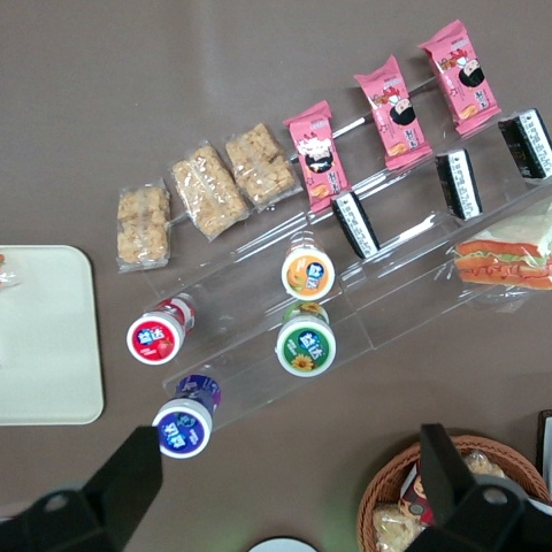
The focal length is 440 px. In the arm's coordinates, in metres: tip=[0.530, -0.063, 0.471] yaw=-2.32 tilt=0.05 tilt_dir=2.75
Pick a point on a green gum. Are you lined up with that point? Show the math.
Green gum: pixel (305, 345)
Spot straight below the gripper: (308, 275)
Offset right in the image ≈ -0.003 m
Offset up in the image ≈ -0.056 m
Image right, in the arm's axes = (cos(yaw), sin(yaw)) = (cos(-2.32), sin(-2.32)) = (-0.681, -0.732)
Image up, in the arm's axes = (-sin(yaw), cos(yaw)) = (0.732, -0.681)
Move = offset right · image right + offset up · image up = -0.003 · (-0.681, -0.732) + (-0.056) · (0.732, -0.681) = (-0.039, 0.040) m
New position = tip + move = (0.530, -0.063) + (-0.039, 0.040) = (0.491, -0.023) m
Length of the move = √((-0.039)² + 0.040²) = 0.056 m
Lined up (within 0.02 m)? 0.056 ≥ 0.02, so no
